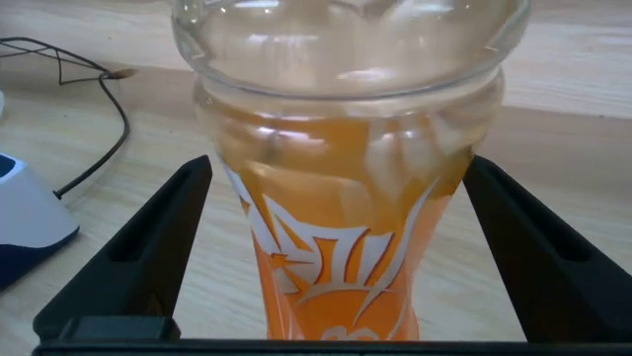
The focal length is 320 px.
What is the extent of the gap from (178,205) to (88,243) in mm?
213

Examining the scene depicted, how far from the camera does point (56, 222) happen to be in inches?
9.36

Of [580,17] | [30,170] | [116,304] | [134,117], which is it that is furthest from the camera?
[134,117]

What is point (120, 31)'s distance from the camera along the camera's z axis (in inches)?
21.34

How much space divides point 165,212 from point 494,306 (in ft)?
0.633

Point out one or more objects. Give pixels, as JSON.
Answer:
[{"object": "bottle", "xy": [345, 198]}]

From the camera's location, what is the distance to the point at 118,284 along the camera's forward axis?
6.9 cm

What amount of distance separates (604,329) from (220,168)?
11.84 inches

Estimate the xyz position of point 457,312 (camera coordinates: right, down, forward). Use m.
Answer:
(0.085, 0.081, 0.191)

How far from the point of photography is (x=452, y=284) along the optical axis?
0.676ft

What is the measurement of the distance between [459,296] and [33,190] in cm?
28.8

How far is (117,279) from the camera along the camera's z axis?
0.070m

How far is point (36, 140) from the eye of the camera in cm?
40.0

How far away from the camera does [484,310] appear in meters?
0.191

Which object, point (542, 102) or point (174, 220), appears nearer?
point (174, 220)

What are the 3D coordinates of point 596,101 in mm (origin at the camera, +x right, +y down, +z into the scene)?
(288, -76, 328)

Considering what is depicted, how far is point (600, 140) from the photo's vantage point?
32.0 centimetres

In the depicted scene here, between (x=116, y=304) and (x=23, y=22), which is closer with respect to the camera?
(x=116, y=304)
